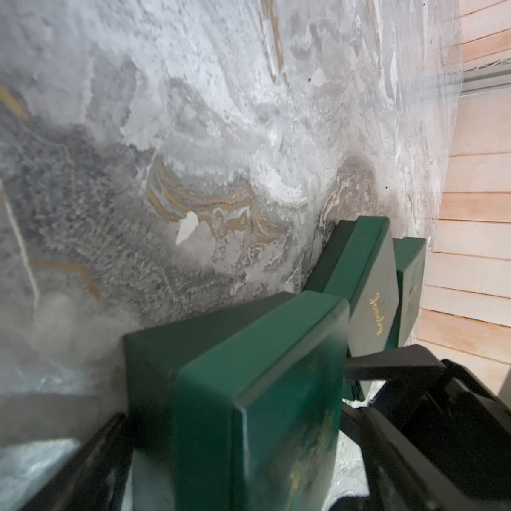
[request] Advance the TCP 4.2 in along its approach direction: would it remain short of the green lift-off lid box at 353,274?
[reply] no
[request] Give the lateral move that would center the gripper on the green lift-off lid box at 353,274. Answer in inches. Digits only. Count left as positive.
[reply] -2.4
